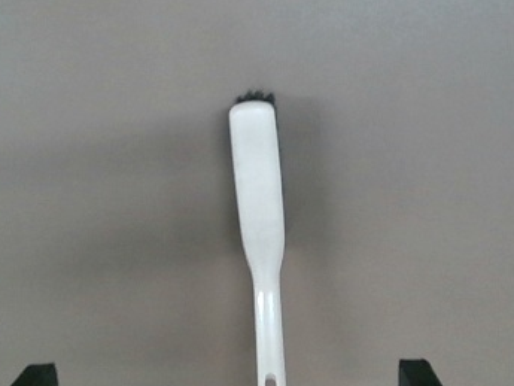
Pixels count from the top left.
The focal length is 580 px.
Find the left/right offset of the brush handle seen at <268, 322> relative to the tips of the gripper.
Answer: 0.015 metres to the right, more or less.
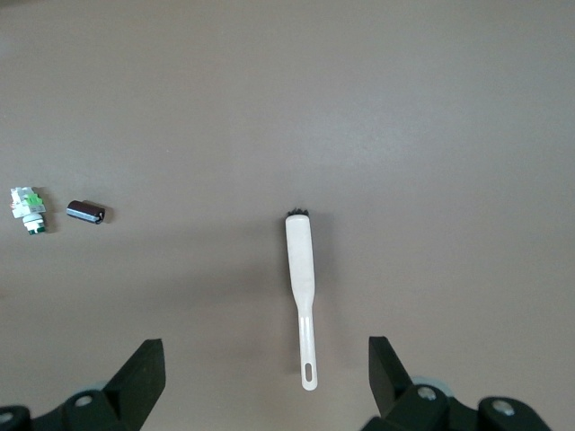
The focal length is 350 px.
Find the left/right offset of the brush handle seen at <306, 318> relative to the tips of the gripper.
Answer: 0.041 metres to the right, more or less.
